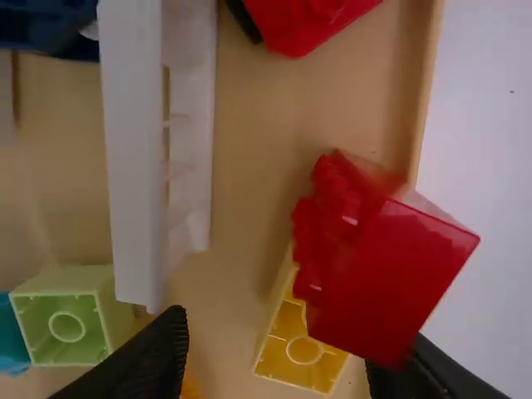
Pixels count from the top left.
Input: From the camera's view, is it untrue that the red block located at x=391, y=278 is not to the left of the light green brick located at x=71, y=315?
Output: no
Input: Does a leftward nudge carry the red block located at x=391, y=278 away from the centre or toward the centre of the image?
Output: toward the centre
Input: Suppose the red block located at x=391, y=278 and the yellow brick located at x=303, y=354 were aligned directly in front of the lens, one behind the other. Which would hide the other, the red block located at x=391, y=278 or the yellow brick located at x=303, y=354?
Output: the red block
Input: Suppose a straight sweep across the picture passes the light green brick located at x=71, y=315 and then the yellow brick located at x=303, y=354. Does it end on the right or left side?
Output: right
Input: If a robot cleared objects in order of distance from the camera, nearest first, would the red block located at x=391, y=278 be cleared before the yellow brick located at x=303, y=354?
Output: yes
